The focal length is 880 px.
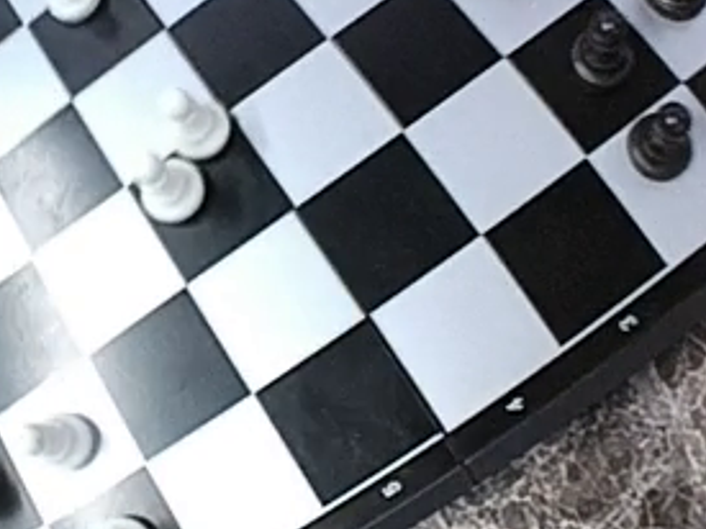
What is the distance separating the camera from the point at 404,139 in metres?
0.21

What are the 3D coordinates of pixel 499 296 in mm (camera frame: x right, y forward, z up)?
(34, 201, -7)

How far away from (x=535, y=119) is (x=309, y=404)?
86 millimetres

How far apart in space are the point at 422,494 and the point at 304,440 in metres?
0.03

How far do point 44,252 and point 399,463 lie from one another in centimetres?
10.6

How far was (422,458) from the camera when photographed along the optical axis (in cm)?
19.6

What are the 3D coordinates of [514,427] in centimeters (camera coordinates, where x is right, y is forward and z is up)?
(3.7, 19.5, -3.6)

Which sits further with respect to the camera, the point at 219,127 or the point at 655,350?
the point at 219,127

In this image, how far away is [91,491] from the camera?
20.5 cm

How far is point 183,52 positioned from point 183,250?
54mm

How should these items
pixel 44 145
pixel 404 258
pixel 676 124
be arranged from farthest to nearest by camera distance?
pixel 44 145 → pixel 404 258 → pixel 676 124

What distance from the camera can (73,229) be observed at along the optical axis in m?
0.22

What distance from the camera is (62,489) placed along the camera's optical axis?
0.21m

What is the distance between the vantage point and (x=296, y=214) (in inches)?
8.34

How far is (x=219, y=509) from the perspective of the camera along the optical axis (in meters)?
0.20

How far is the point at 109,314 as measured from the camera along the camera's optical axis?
8.42 inches

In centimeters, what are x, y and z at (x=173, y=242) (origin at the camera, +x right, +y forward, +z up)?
(-4.4, 21.5, 0.5)

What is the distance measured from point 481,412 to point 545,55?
3.40 inches

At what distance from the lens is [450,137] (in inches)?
8.26

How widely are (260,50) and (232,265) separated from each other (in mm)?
57

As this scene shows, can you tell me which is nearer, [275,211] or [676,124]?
[676,124]

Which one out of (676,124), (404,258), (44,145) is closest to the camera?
(676,124)

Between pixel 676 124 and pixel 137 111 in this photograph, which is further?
pixel 137 111
